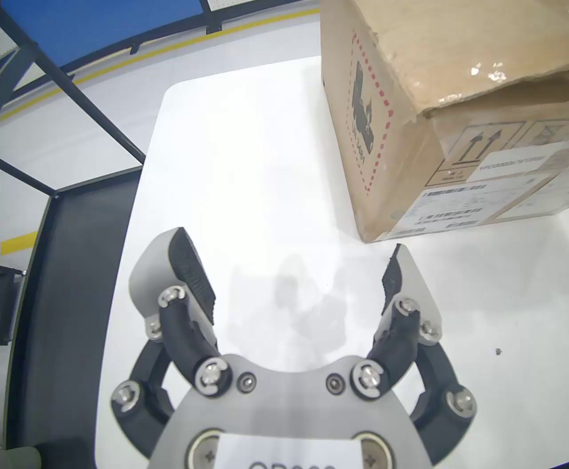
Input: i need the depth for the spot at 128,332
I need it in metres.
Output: That's 0.236 m.
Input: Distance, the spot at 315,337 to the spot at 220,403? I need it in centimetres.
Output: Best guess: 17.1 cm.
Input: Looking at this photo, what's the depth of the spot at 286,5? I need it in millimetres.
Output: The depth is 1626 mm.
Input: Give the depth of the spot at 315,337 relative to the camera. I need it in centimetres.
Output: The camera is 21.0 cm from the spot at 315,337.
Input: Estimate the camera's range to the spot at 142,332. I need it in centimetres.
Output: Roughly 23.5 cm.
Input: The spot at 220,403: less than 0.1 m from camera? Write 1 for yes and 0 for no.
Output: 1
